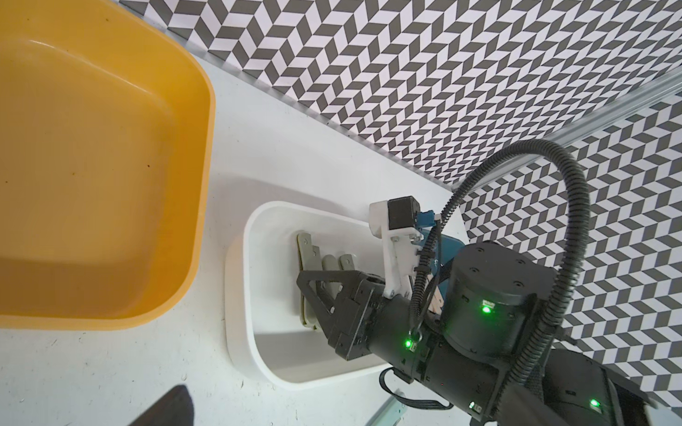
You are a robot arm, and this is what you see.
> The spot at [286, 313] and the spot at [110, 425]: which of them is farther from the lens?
the spot at [286, 313]
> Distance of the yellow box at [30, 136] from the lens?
9.4 inches
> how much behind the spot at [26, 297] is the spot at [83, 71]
3.0 inches
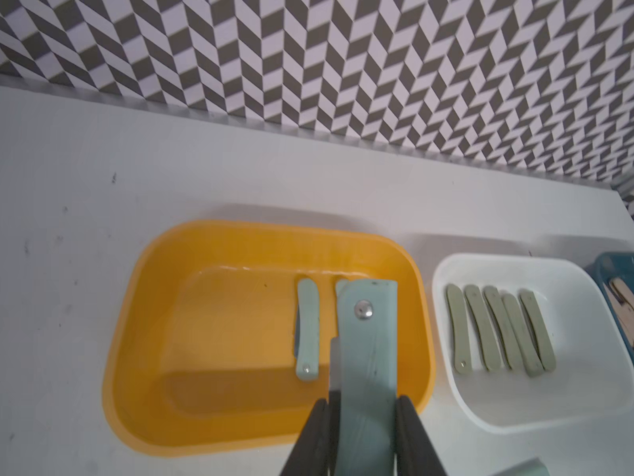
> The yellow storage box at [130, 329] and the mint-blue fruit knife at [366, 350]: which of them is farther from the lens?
the yellow storage box
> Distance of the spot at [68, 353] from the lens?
10.6 inches
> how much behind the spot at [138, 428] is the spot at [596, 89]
7.5 inches
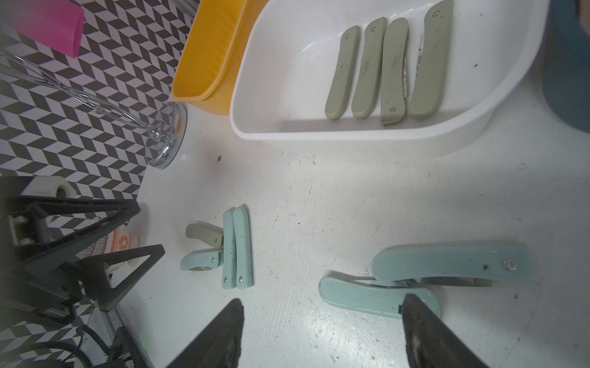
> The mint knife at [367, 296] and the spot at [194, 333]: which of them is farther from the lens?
the spot at [194, 333]
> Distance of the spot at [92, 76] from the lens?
18.3 inches
